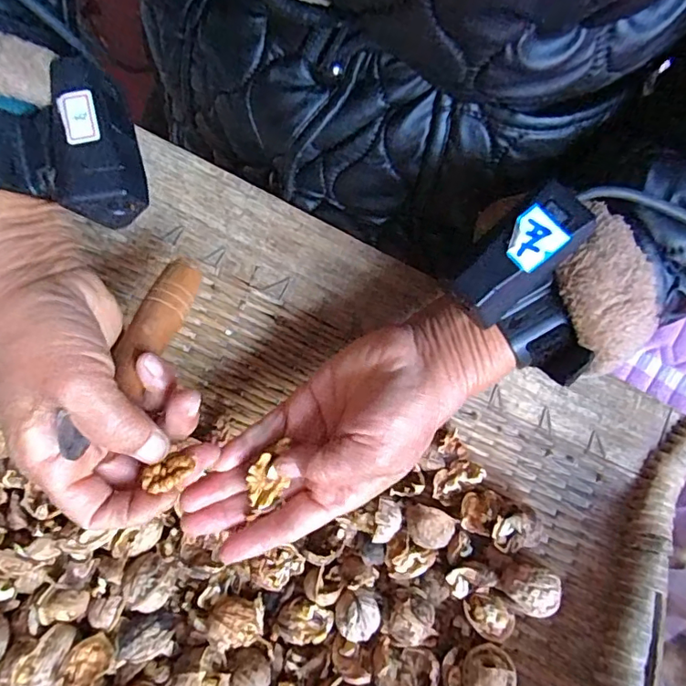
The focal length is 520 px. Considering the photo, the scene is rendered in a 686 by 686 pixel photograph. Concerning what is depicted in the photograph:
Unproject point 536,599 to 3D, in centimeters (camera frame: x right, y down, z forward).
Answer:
(11.6, 15.3, 30.5)

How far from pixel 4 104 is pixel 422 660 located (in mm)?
382

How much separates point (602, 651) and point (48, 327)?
344 mm

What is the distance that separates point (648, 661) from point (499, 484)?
12.5cm

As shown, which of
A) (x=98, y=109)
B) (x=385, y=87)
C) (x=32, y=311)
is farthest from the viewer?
(x=385, y=87)

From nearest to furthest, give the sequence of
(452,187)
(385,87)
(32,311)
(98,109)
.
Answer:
1. (32,311)
2. (98,109)
3. (385,87)
4. (452,187)

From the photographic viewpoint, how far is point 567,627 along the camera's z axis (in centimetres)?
31.9

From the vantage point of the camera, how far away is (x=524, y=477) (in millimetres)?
349

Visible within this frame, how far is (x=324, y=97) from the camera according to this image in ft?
0.937

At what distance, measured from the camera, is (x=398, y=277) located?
13.18 inches

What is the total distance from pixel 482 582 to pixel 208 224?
0.921 ft

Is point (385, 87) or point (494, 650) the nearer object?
point (385, 87)

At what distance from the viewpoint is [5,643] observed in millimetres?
285

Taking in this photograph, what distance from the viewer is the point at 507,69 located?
0.194m

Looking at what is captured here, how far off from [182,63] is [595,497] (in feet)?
1.274

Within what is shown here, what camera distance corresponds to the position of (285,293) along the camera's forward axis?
32.8cm

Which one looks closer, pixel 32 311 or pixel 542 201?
pixel 32 311

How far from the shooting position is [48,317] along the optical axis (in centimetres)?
21.3

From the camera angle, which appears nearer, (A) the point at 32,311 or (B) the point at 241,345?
(A) the point at 32,311

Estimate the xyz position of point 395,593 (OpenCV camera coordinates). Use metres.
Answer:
(0.034, 0.162, 0.330)

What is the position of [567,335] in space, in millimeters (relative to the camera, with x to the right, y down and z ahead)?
(116, -4, 268)

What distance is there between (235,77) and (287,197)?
72 millimetres

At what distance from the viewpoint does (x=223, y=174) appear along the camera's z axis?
0.329 metres
